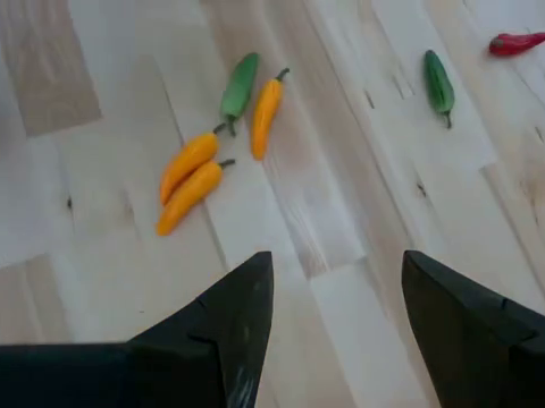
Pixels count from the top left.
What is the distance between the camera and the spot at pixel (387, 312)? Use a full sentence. The estimated depth of the spot at pixel (387, 312) from the camera is 23.4 centimeters.
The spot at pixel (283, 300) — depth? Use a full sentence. In this image, the depth of the spot at pixel (283, 300) is roughly 23.1 centimeters.
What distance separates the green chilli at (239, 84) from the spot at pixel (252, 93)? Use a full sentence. The Euclidean distance from the green chilli at (239, 84) to the spot at pixel (252, 93) measures 1.4 centimeters.
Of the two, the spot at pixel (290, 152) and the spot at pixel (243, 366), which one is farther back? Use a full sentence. Of the spot at pixel (290, 152) and the spot at pixel (243, 366), the more distant from the viewpoint is the spot at pixel (290, 152).
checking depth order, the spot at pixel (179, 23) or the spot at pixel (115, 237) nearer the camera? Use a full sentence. Checking the spot at pixel (179, 23) against the spot at pixel (115, 237), the one with less depth is the spot at pixel (115, 237).
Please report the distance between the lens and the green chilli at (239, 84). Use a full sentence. The green chilli at (239, 84) appears at a camera distance of 25.2 centimeters.
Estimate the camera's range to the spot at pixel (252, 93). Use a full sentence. From the viewpoint of this photo, the spot at pixel (252, 93) is 26.2 centimeters away.
